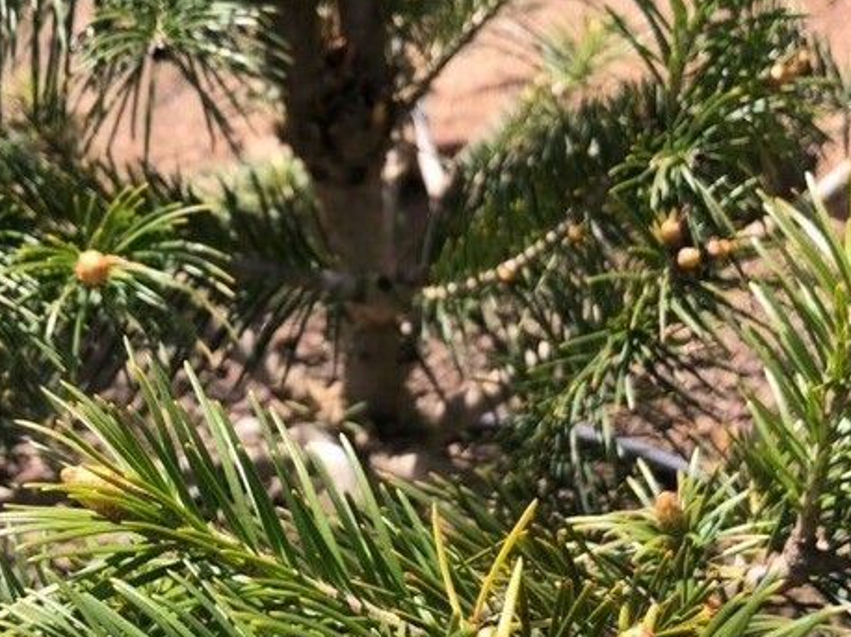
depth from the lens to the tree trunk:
1082 mm
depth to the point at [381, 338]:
1178 mm
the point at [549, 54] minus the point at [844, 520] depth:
572 mm
